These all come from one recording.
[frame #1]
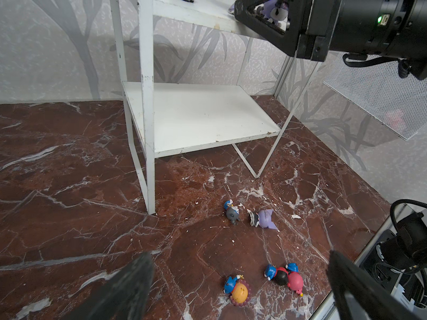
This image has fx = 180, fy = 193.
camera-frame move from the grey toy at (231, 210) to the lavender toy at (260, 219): 0.065 m to the right, 0.022 m down and 0.011 m forward
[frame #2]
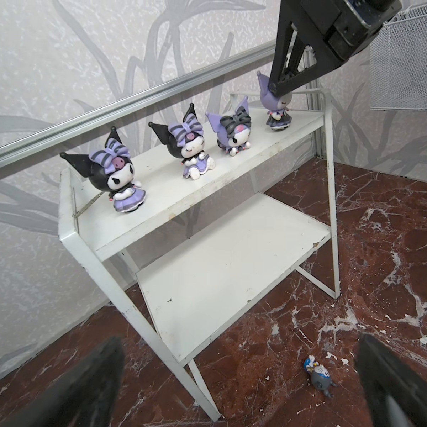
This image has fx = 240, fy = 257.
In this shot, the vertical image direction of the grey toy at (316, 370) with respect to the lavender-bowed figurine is down.
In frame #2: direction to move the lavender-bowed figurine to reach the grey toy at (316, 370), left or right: right
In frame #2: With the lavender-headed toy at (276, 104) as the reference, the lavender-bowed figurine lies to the left in the picture.
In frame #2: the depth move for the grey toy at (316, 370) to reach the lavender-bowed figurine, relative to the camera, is closer
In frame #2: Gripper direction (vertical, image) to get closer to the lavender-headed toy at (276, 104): up.
